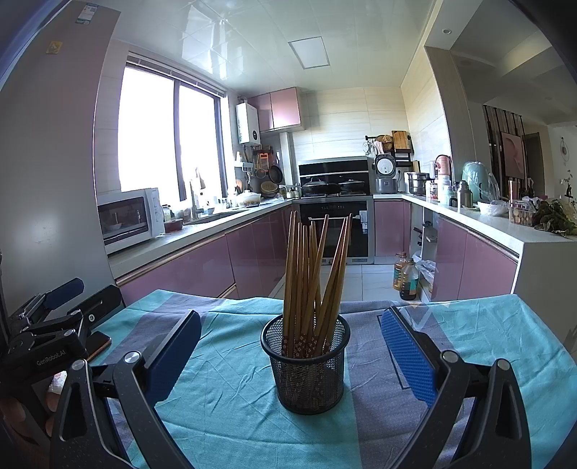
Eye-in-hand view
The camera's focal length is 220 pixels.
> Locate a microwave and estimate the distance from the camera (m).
column 128, row 218, 0.77 m
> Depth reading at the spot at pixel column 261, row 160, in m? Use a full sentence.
By my estimate, the spot at pixel column 261, row 160 is 2.70 m from the camera.
